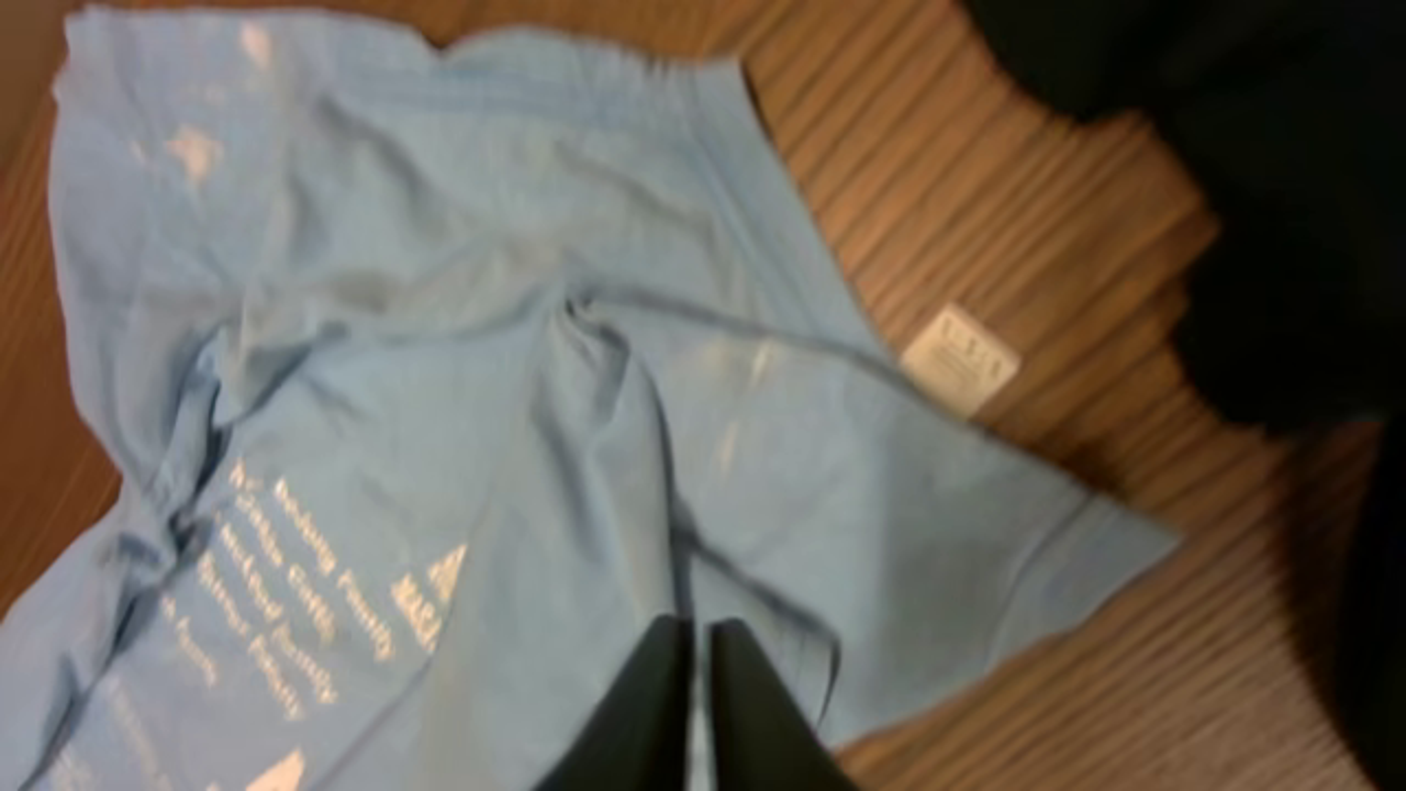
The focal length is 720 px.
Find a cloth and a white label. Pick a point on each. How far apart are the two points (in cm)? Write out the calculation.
Cloth: at (506, 414), depth ≈ 25.1 cm
White label: at (958, 361), depth ≈ 20.1 cm
Difference in the image plane ≈ 14.2 cm
Depth difference = 25.1 − 20.1 = 5.0 cm
Straight-line distance = √(difference in the image plane² + depth difference²) = √(14.2² + 5.0²) = 15.1 cm
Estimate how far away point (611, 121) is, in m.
0.229
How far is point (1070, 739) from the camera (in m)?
0.196
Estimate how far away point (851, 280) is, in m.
0.209
